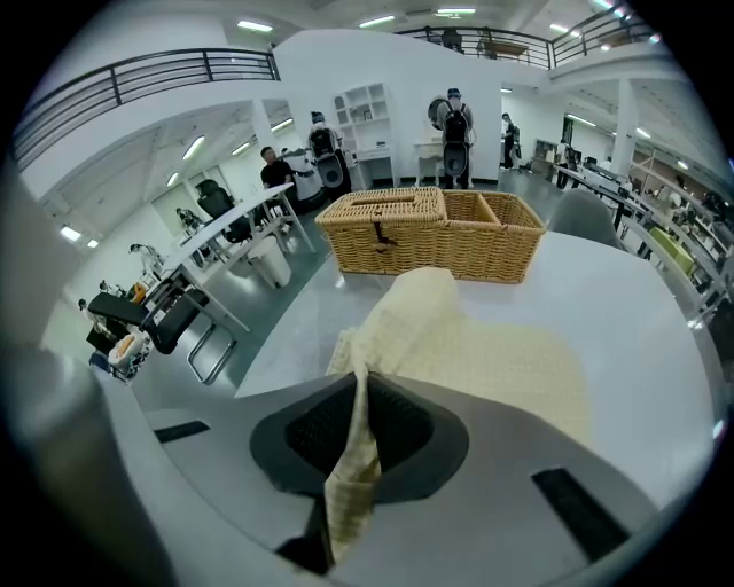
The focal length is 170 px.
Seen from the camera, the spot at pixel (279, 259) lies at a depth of 142 cm.
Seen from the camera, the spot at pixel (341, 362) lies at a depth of 17 cm.
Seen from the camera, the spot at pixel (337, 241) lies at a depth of 25 cm.
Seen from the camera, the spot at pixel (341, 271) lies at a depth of 31 cm.
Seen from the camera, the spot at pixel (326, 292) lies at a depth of 28 cm.
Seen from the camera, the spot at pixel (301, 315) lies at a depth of 25 cm.
